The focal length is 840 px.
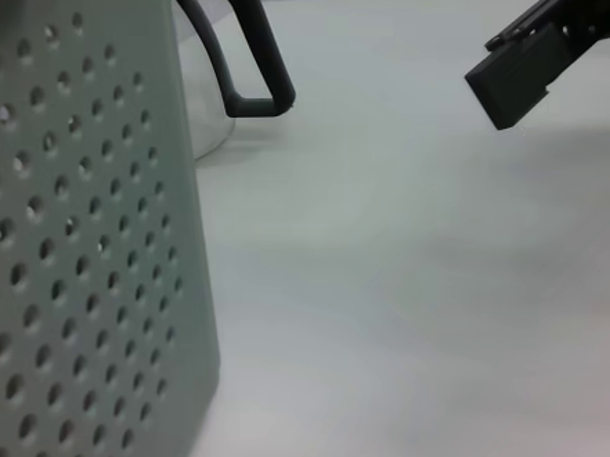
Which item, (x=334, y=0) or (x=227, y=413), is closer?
(x=227, y=413)

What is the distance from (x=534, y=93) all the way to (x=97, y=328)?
0.128 meters

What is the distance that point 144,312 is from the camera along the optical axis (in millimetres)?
219

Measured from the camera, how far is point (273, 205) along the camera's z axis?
1.335 ft

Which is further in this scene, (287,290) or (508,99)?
(287,290)

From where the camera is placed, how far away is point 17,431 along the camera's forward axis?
0.172 metres

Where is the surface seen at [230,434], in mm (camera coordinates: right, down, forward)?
(-24, 65, 270)

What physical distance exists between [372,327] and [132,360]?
0.119 m

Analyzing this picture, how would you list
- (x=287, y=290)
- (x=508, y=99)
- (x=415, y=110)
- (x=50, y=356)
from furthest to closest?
(x=415, y=110)
(x=287, y=290)
(x=508, y=99)
(x=50, y=356)

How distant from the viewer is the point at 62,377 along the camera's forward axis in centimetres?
18.6

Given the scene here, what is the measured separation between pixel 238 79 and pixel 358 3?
0.660ft

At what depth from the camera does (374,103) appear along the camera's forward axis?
20.10 inches

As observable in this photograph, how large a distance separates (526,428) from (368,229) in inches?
5.34

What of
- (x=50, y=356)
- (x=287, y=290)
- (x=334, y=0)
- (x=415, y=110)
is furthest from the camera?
(x=334, y=0)

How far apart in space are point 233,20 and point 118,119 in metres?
0.554

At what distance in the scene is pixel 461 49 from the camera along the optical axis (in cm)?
58.2

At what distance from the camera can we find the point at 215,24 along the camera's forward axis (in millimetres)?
730

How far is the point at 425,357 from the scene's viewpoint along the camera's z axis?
0.958ft

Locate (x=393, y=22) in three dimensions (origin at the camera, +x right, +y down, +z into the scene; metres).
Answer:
(0.069, -0.161, 0.659)

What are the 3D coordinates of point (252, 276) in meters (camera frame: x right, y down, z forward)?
(-0.022, 0.020, 0.351)

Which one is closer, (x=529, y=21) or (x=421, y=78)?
(x=529, y=21)

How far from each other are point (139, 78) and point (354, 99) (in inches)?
12.76

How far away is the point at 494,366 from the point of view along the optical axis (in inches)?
11.24
